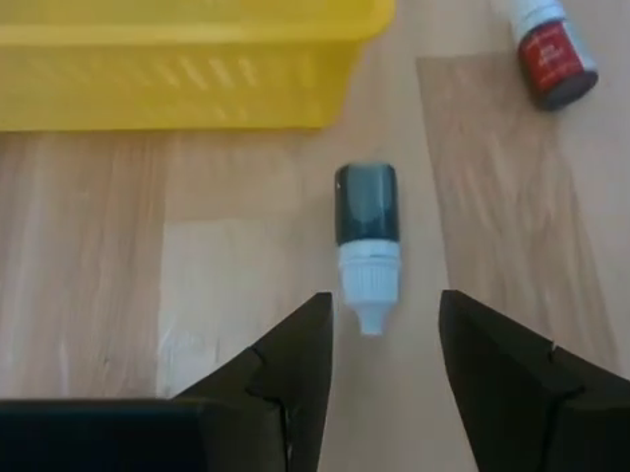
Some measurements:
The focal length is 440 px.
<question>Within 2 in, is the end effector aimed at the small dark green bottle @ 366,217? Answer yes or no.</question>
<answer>yes</answer>
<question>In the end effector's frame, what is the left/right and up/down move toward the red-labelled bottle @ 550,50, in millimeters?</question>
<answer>Aligning the claw with the red-labelled bottle @ 550,50 in the tool frame takes 54 mm right and 64 mm up.</answer>
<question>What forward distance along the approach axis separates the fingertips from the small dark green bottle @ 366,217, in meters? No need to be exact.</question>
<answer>The small dark green bottle @ 366,217 is 0.02 m ahead.</answer>
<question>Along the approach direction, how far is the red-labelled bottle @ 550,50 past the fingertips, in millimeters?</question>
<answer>Roughly 55 mm.</answer>
